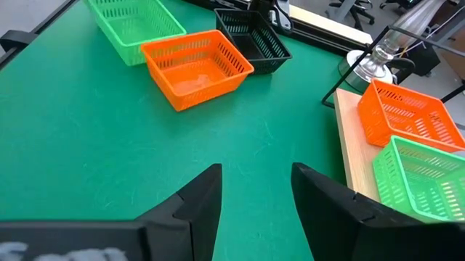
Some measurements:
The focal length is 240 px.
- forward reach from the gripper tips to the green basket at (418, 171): 227 millimetres
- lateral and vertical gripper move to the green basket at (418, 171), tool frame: right: 283 millimetres; down: 131 millimetres
